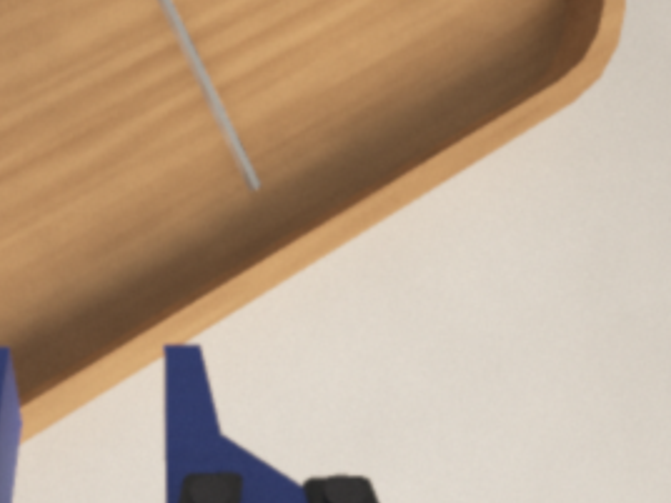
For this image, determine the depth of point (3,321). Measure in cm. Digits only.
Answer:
18
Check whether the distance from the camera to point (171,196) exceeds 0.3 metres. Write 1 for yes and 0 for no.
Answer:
0
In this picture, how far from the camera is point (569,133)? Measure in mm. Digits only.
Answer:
248
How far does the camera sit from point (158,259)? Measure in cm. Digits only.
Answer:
20
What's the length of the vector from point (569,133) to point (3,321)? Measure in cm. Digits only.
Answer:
15
